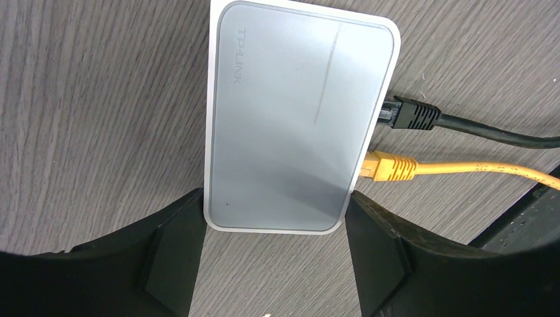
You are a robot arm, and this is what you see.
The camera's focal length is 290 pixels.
**What's the depth to the black plug @ (409,115)? I need it in metres.**
0.129 m

**What's the depth of the yellow plug @ (389,166) in this frame? I need it in metres.**
0.139 m

**What is the distance between the camera and the grey network switch @ (290,119)? I need it in metres.**
0.114 m

